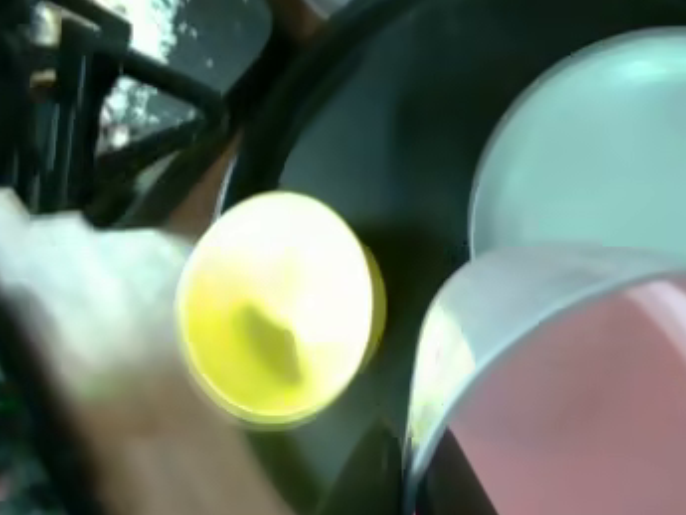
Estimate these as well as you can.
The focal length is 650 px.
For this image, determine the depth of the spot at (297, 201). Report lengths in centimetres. Estimated at 34.7 cm.
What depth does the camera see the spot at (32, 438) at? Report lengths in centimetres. The camera is 46.7 cm from the spot at (32, 438).
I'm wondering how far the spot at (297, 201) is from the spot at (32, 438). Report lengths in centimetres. That's roughly 26.9 cm.
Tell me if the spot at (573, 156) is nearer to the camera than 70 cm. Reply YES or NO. YES.
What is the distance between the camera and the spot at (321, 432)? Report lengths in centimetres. 38.4 cm, roughly.
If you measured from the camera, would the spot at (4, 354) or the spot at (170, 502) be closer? That would be the spot at (170, 502).
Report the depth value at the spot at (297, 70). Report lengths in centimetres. Approximately 39.7 cm.
